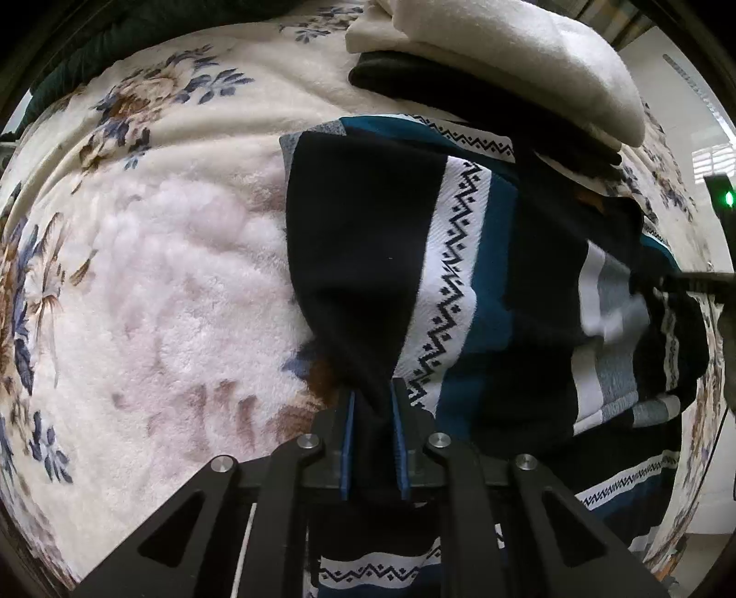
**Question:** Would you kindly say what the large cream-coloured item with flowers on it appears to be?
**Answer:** It appears to be a plush blanket or bedspread.

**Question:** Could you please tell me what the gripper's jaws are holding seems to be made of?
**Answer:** It seems to be made of soft fabric.

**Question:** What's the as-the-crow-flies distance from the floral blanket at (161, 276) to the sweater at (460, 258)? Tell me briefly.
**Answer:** Approximately 16.9 cm.

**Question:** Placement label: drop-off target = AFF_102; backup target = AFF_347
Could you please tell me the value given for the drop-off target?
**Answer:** The drop-off target is AFF_102.

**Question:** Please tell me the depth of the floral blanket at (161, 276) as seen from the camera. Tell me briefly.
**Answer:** Maybe 13.1 cm.

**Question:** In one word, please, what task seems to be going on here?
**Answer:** Folding

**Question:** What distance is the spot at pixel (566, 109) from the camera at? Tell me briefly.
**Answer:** Maybe 16.3 cm.

